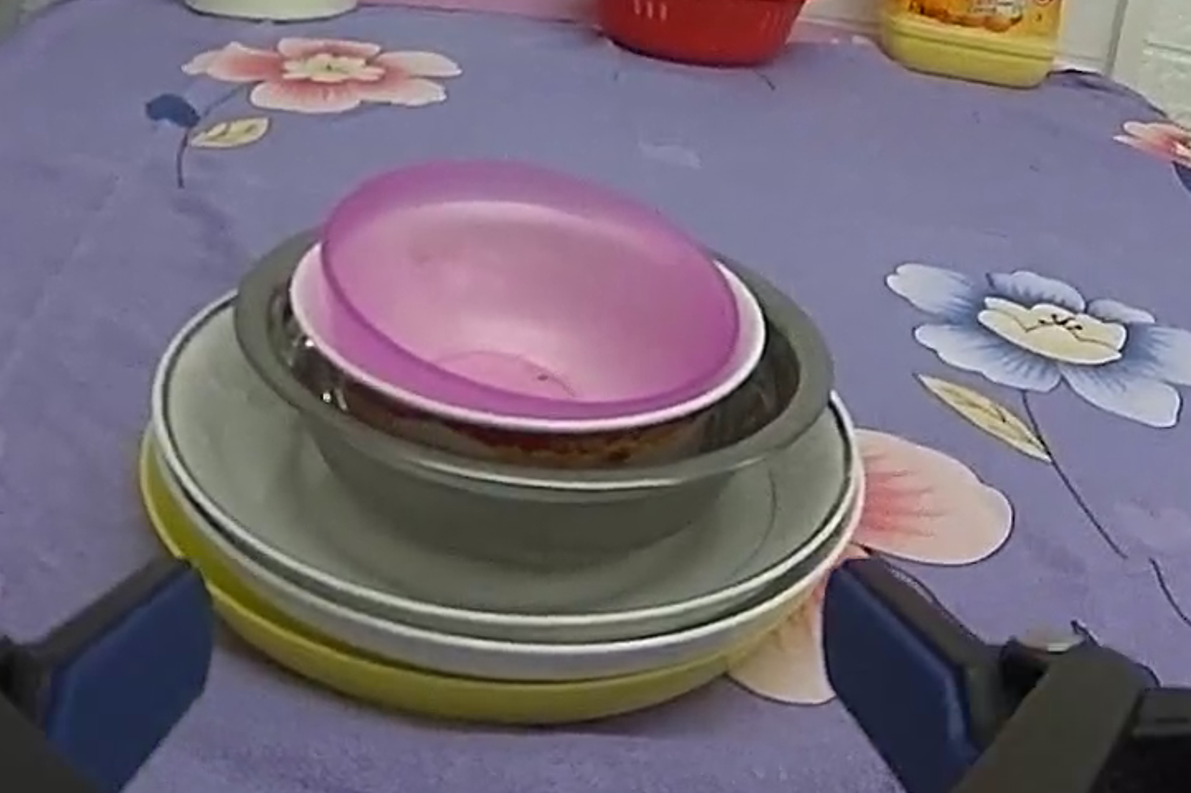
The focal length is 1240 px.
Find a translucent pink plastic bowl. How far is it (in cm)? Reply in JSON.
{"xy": [523, 290], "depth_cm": 32.6}
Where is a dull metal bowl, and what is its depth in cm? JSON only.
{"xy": [523, 488], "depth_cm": 24.0}
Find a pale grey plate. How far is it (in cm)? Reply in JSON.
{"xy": [259, 488], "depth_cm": 27.5}
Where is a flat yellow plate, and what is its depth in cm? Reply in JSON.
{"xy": [457, 693], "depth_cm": 24.3}
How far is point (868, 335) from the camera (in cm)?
46.2
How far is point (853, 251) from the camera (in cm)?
54.2
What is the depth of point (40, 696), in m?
0.098
